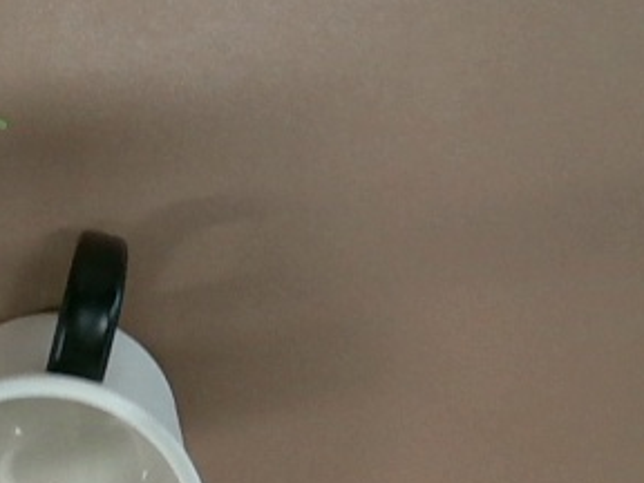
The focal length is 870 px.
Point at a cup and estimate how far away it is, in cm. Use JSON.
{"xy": [43, 468], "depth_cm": 32.1}
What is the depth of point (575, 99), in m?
0.320
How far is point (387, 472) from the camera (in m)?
0.336
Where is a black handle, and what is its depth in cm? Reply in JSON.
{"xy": [92, 294], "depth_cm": 26.0}
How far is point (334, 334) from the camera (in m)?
0.325
